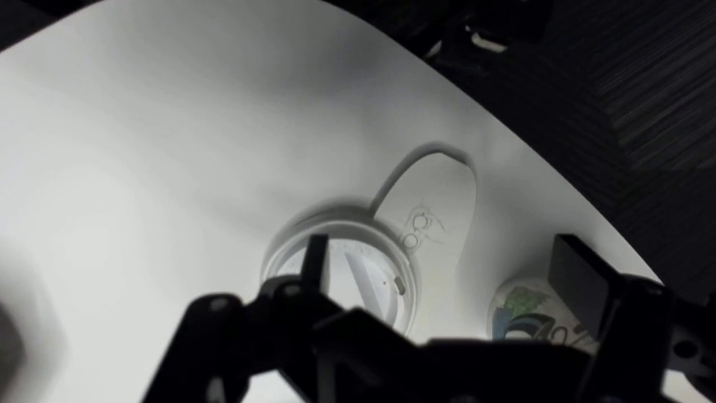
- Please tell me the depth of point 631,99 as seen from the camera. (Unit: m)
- roughly 1.168 m
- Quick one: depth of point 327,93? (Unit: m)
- roughly 0.222 m
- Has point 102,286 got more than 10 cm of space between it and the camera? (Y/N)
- Y
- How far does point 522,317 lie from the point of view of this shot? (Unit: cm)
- roughly 22.6 cm
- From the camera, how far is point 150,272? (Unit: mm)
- roughly 223 mm
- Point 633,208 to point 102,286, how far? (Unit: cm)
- roughly 139.5 cm
